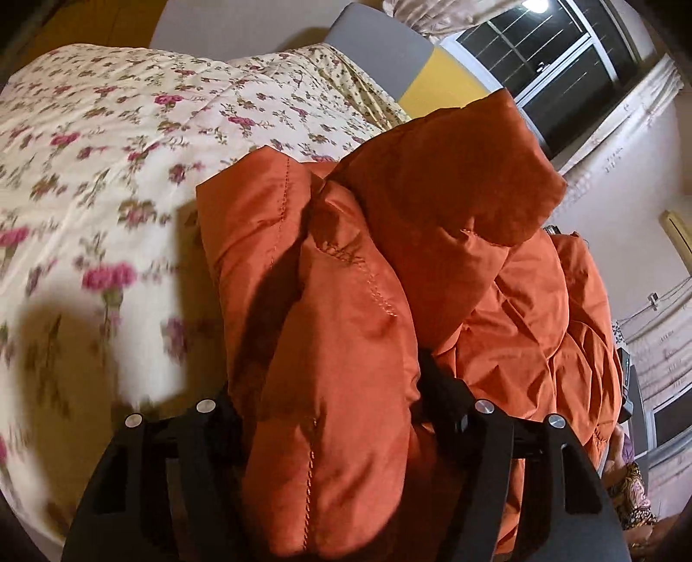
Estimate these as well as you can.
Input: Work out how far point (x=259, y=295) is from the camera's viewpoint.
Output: around 9.7 centimeters
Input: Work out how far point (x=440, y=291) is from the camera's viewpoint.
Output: around 9.8 centimeters
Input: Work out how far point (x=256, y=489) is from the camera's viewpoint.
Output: around 5.1 centimeters
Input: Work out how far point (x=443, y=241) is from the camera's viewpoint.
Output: around 9.0 centimeters
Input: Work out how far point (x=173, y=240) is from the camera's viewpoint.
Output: around 13.0 centimeters
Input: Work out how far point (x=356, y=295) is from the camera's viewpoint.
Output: around 8.6 centimeters
